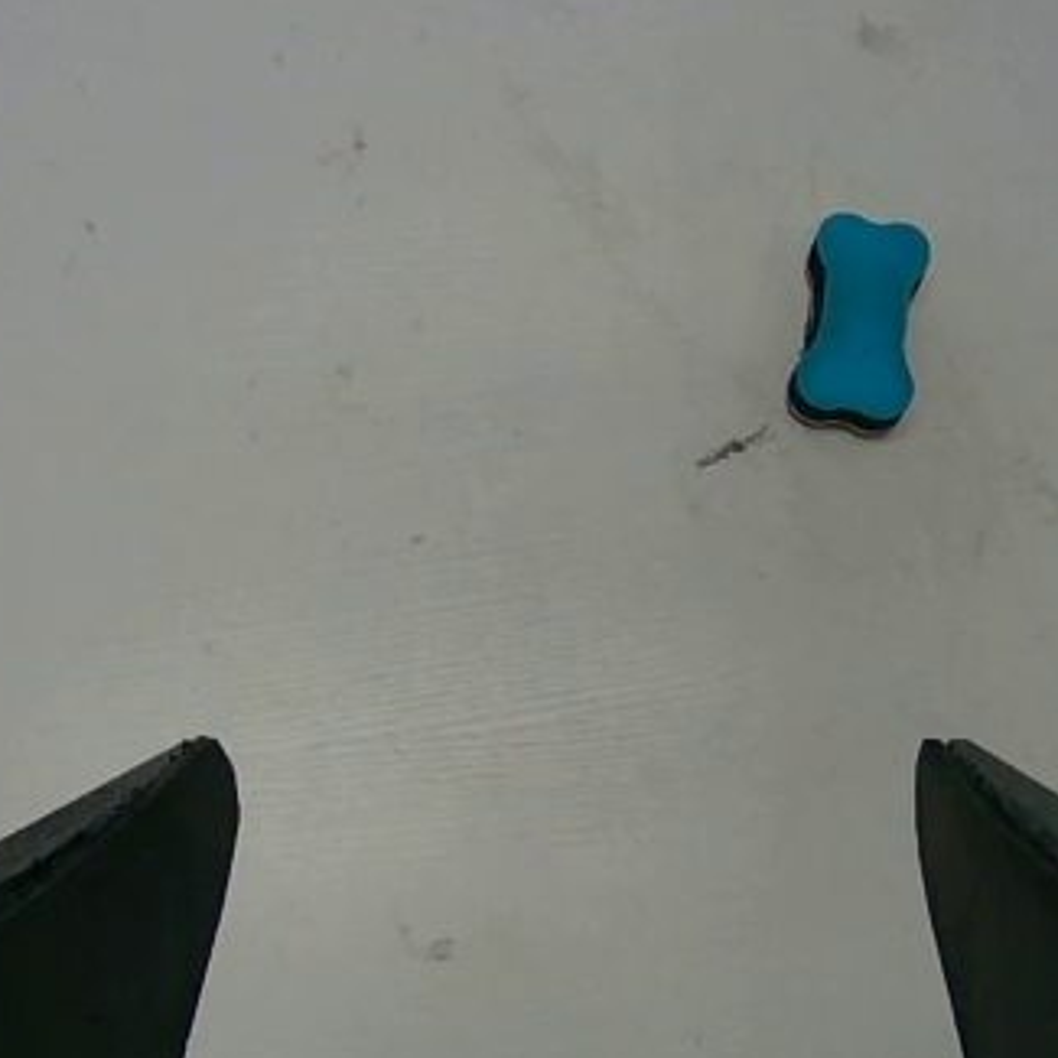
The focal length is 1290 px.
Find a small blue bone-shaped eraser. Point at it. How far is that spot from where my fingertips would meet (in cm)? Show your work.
Where the fingertips would meet: pixel (578, 770), depth ≈ 14.9 cm
Small blue bone-shaped eraser: pixel (848, 382), depth ≈ 41.5 cm
Ahead = object depth − fingertip depth = 41.5 − 14.9 = 26.6 cm
Right of the fingertips ≈ 7.8 cm
Down from the fingertips ≈ -9.5 cm
Total distance = √(ahead² + right² + down²) = √(26.6² + 7.8² + (-9.5)²) = 29.3 cm
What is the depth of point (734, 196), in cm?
44.9
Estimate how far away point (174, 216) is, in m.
0.43
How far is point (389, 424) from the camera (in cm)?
42.3
